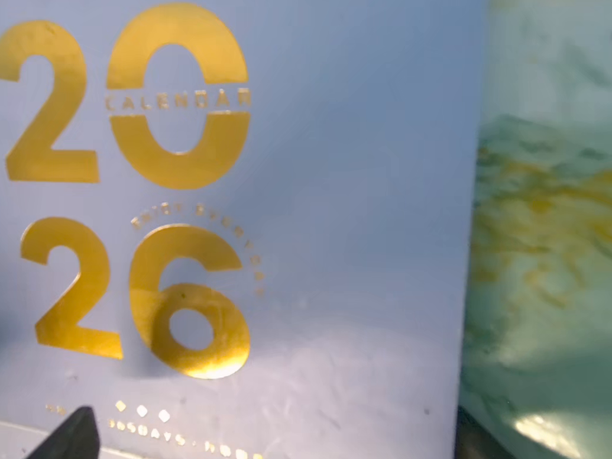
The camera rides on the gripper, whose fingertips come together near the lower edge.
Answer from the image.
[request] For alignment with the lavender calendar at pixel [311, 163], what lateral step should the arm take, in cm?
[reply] Right by 1.1 cm.
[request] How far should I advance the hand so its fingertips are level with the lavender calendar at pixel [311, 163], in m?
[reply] 0.012 m.
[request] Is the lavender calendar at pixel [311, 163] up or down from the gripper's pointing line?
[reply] Up.
